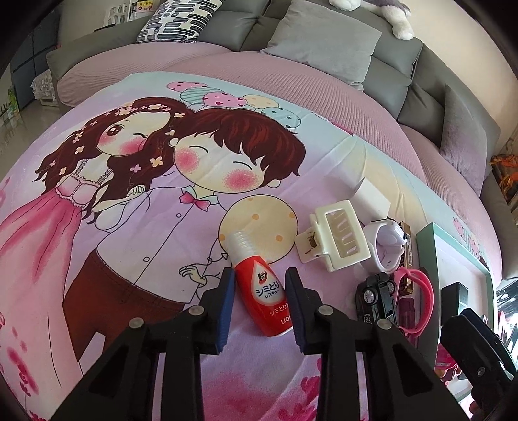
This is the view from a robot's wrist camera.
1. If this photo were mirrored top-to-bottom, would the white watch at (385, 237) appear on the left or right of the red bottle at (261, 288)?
right
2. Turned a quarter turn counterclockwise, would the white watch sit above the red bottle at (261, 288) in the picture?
yes
